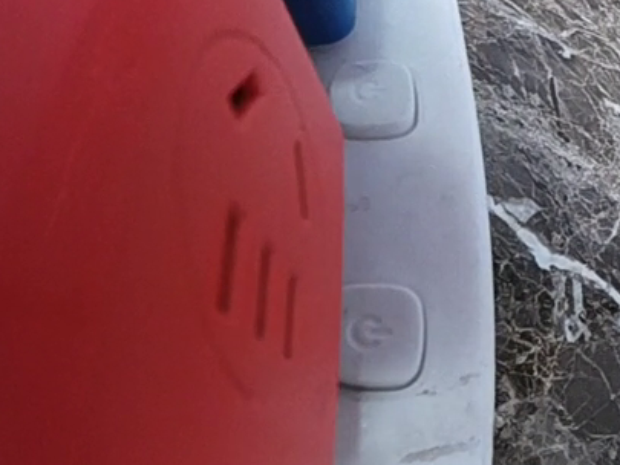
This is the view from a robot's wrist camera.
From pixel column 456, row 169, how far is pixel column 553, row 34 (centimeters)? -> The Euclidean distance from pixel column 456, row 169 to pixel column 553, row 34 measures 14.0 centimeters.
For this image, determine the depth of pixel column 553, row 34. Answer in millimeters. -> Relative to the camera, pixel column 553, row 34 sits at a depth of 185 millimeters.
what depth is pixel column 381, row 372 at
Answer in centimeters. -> Pixel column 381, row 372 is at a depth of 7.4 centimeters.
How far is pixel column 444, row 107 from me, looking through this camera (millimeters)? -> The z-distance from the camera to pixel column 444, row 107 is 93 millimeters.
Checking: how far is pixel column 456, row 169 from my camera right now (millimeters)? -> Pixel column 456, row 169 appears at a camera distance of 87 millimeters.
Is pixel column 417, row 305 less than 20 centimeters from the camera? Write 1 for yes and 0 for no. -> 1
